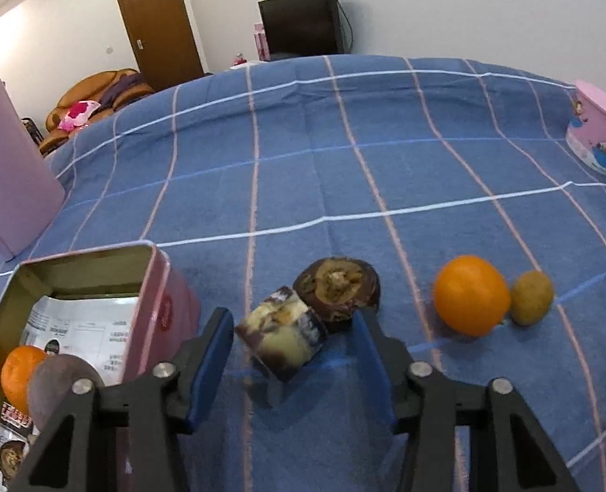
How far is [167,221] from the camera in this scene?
8.16 inches

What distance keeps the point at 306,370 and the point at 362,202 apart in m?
0.12

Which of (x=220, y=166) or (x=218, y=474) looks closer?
(x=218, y=474)

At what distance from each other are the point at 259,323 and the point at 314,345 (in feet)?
0.08

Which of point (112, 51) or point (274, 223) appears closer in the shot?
point (274, 223)

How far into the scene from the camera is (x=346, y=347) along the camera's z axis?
0.419 ft

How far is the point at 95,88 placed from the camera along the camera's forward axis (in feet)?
7.80

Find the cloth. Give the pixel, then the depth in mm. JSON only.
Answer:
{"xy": [472, 295], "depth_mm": 108}

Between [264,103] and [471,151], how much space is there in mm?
208

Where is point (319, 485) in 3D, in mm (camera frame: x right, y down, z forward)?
(8, 96, 86)

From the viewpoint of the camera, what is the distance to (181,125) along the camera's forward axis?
0.27 meters

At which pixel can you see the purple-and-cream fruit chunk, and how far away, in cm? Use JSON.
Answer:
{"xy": [284, 336], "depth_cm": 10.6}

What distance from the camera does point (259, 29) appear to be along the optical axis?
67.01 inches

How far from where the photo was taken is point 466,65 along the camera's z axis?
25.3 centimetres

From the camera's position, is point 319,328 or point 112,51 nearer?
point 319,328

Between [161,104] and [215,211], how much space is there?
0.598 feet

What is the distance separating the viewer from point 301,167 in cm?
23.0

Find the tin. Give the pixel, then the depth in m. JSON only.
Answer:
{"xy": [173, 312], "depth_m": 0.122}

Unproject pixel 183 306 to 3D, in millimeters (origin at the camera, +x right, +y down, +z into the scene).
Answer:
(-59, 31, 132)

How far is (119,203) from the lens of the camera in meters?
0.24
